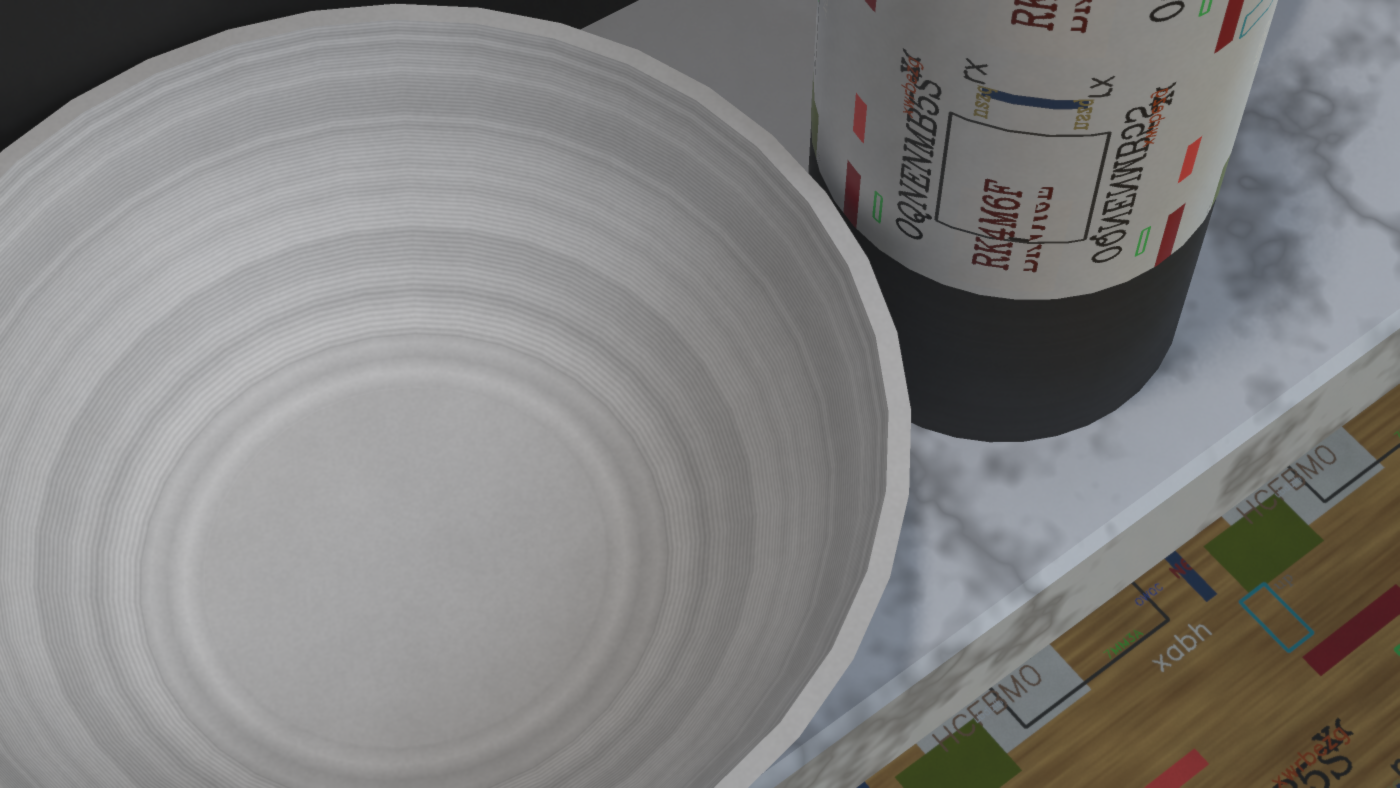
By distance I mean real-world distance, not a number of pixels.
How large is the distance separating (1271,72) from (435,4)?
140mm

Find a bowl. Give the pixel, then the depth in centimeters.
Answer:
(429,419), 36.6 centimeters

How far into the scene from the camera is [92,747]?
0.326 m

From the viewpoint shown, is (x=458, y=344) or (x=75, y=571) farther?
(x=458, y=344)

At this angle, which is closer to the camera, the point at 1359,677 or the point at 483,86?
the point at 483,86

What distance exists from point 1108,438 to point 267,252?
13.1 cm

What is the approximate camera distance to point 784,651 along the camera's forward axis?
0.320 m

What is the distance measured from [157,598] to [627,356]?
7.8 centimetres

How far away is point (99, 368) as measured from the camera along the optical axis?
356mm

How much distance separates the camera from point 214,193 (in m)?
0.362

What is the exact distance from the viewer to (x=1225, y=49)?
297 mm

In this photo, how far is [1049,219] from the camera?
317 millimetres

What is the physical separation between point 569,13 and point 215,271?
3.12 inches

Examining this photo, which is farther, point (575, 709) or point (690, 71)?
point (690, 71)

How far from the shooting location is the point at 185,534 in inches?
13.99

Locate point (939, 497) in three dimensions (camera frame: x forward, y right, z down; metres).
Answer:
(0.363, 0.036, 0.016)

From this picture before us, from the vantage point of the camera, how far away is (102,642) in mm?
341

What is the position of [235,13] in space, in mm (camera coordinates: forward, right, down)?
(358, -69, -56)
